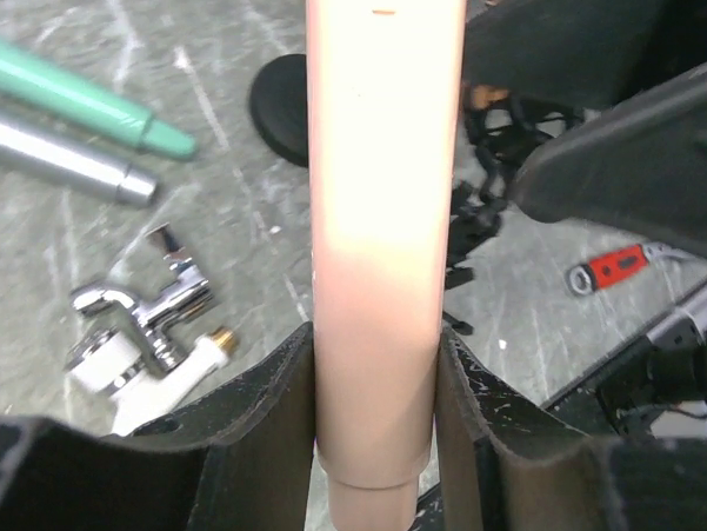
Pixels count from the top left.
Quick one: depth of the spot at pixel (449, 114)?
Estimated at 4.1 inches.
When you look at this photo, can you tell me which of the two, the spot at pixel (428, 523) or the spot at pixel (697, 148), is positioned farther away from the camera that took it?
It would be the spot at pixel (428, 523).
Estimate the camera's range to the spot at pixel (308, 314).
Somewhere near 16.8 inches.
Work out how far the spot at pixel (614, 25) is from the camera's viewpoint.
That's 6.9 inches.
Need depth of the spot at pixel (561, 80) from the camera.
Its depth is about 7.3 inches.
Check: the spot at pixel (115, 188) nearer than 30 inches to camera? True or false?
true
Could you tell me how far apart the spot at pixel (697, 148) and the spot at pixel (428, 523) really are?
Estimated: 15.7 inches.
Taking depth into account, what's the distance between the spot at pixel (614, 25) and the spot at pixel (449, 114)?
It's about 4.6 inches.
